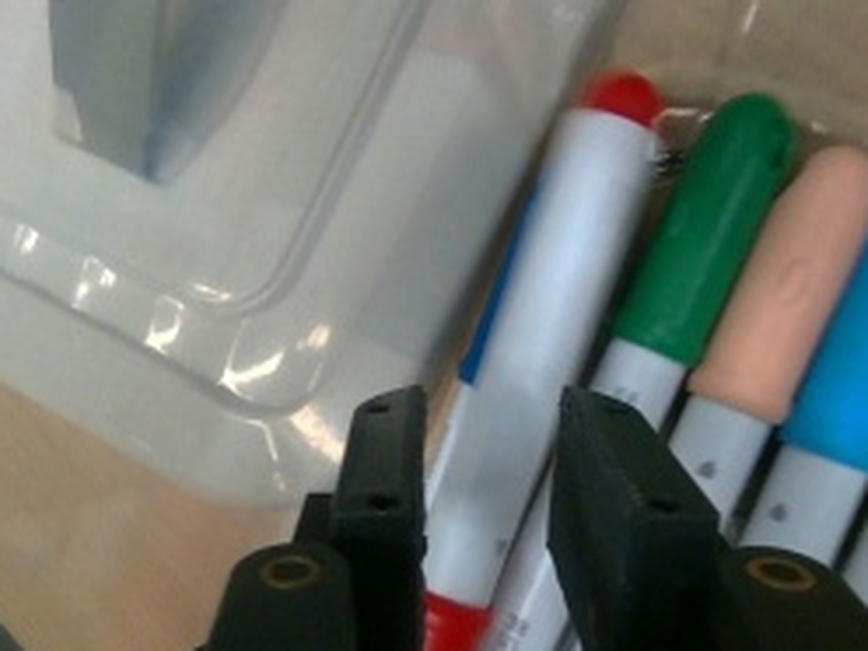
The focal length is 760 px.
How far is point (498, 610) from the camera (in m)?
0.14
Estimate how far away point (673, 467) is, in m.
0.08
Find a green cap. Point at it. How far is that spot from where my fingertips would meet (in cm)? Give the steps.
Where the fingertips would meet: pixel (475, 463), depth ~ 11.2 cm
Green cap: pixel (740, 166), depth ~ 12.7 cm
Ahead = object depth - fingertip depth = 12.7 - 11.2 = 1.5 cm
Right of the fingertips ~ 4.6 cm
Down from the fingertips ~ -4.9 cm
Total distance = sqrt(ahead**2 + right**2 + down**2) = sqrt(1.5**2 + 4.6**2 + (-4.9)**2) = 6.9 cm
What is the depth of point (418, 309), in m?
0.15
